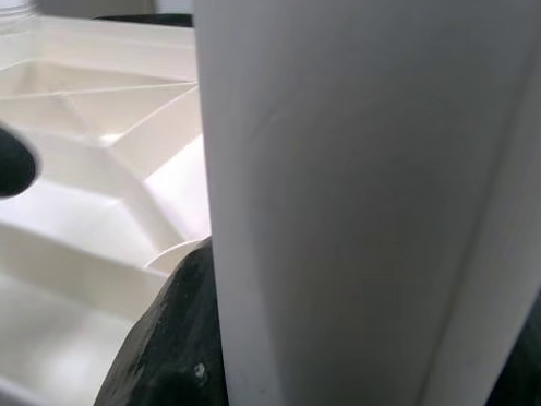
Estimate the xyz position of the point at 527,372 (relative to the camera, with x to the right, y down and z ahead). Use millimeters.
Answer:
(34, 22, 56)

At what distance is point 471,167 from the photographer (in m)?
0.043

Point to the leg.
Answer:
(399, 187)

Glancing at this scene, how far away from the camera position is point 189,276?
2.65 inches

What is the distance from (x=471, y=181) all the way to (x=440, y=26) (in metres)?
0.016

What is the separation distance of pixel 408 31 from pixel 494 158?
15 millimetres

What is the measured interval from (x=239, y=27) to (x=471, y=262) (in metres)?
0.036

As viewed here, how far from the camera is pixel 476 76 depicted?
0.039 meters

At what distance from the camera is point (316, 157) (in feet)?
0.151

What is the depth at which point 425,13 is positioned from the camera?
37 millimetres

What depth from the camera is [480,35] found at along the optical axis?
37mm

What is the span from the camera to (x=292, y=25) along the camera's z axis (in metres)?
0.040

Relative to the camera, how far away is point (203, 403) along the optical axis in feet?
0.186

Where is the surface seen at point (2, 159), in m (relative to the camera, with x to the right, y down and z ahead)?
(-0.067, -0.011, 0.113)
